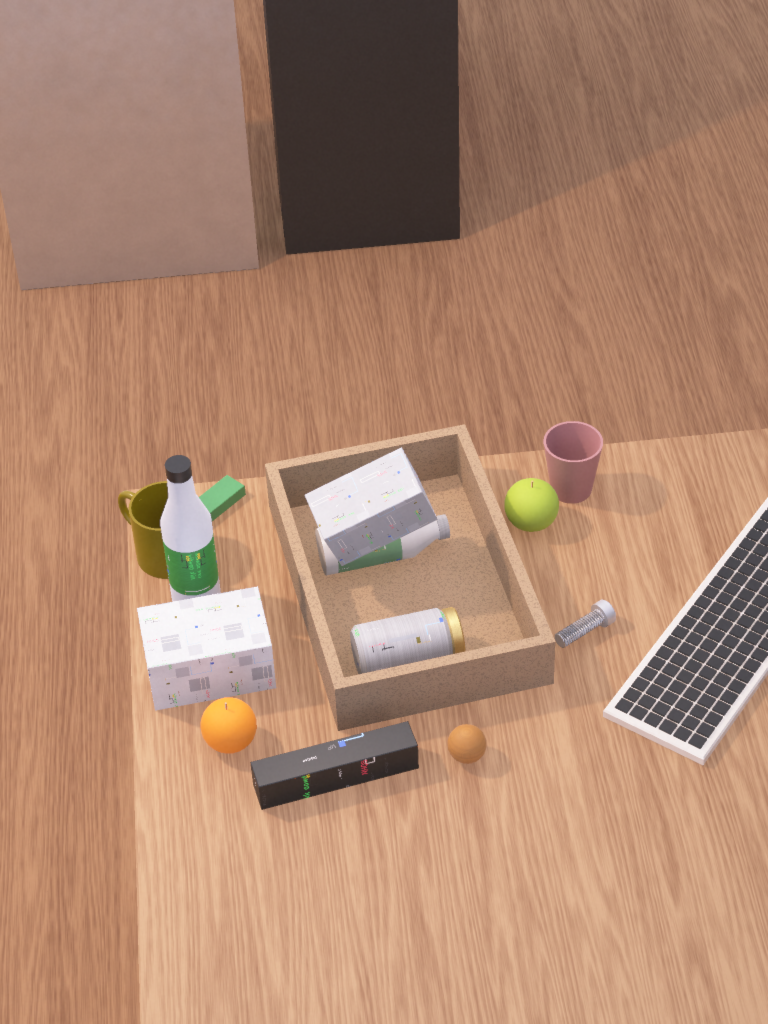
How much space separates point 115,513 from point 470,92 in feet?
4.51

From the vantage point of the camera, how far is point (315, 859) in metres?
2.30

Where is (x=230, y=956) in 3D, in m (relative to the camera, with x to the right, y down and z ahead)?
(-0.162, 0.468, 2.220)

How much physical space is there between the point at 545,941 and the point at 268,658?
1.534ft

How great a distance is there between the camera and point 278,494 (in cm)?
259.7

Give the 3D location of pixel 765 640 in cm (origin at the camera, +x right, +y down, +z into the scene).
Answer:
(44.9, 15.1, 248.1)

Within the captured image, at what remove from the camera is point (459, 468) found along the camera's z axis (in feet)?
8.84

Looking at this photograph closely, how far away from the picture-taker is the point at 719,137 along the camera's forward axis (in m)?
4.27

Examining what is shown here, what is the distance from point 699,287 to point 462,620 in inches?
62.47

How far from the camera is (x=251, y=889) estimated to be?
2.28m

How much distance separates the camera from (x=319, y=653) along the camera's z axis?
2.46m

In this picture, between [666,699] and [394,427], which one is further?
[394,427]

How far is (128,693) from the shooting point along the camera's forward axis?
3.29 metres

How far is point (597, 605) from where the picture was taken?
2.51m

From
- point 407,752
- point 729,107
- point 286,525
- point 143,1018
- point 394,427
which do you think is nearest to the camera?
point 143,1018

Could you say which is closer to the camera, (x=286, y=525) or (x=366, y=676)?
(x=366, y=676)

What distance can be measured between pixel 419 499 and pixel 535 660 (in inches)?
9.20
